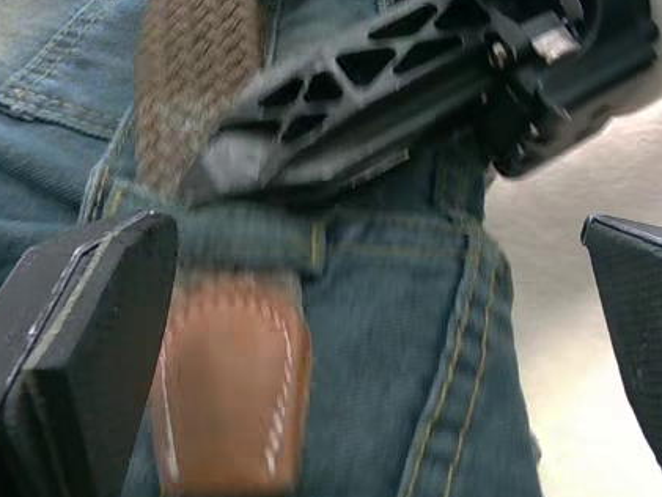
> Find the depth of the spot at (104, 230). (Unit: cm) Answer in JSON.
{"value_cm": 8.1}
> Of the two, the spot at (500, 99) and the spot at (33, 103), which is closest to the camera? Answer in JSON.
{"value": "spot at (500, 99)"}
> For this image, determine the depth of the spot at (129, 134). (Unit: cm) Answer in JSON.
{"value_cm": 16.2}
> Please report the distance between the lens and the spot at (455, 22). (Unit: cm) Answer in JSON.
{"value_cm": 13.5}
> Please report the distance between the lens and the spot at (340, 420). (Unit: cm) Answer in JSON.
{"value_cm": 12.9}
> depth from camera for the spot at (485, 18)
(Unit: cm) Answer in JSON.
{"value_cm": 13.5}
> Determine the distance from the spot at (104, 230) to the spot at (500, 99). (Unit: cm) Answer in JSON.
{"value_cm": 9.6}
